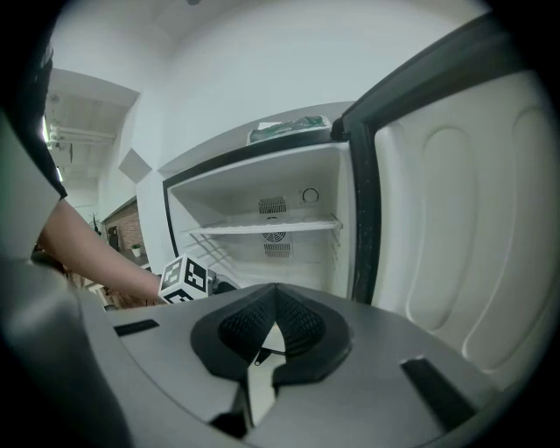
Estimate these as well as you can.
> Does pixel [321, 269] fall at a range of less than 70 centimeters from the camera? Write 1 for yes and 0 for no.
1
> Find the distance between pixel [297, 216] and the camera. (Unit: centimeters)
About 39.2 centimeters
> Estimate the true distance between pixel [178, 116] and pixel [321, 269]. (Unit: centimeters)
About 108.1 centimeters
